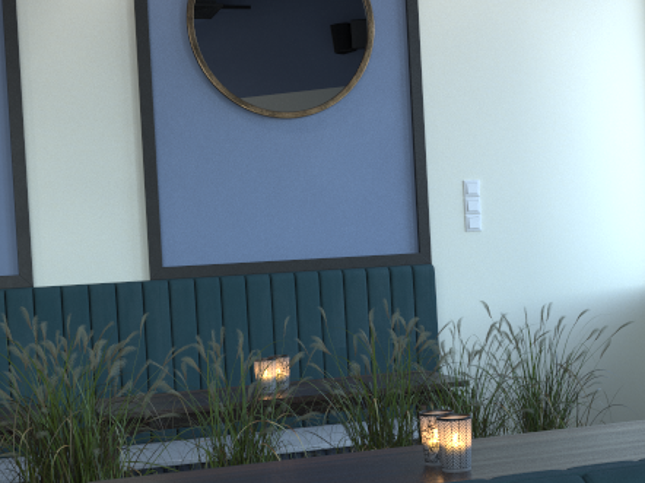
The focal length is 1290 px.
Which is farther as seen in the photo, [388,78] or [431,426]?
[388,78]

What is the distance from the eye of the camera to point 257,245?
5.87 m

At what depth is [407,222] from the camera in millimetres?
6056

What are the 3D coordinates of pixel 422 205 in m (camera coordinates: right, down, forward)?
(0.47, -0.17, 6.05)

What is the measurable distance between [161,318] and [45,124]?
951 mm

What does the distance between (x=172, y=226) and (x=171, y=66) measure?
0.70 meters

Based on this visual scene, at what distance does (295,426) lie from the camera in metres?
5.82

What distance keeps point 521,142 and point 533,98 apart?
0.22 metres

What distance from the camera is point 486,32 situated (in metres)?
6.18

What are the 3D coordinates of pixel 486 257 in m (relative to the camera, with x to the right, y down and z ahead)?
(0.79, 0.08, 6.16)

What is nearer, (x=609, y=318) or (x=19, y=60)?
(x=19, y=60)

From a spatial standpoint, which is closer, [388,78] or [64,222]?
[64,222]

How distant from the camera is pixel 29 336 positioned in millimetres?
5536

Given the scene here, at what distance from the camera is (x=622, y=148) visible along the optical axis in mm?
6357

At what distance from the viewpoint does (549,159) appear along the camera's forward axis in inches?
246

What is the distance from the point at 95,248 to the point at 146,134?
1.76ft

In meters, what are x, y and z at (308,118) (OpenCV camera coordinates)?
(-0.06, -0.56, 5.94)

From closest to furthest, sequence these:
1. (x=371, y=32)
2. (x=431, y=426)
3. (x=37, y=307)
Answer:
(x=431, y=426)
(x=37, y=307)
(x=371, y=32)

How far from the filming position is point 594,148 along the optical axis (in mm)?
6315

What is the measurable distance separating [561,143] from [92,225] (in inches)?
88.9

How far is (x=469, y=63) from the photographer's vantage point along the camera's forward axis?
20.2 feet

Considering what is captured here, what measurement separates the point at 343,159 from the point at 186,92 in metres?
0.77

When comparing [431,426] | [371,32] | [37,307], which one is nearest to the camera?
[431,426]
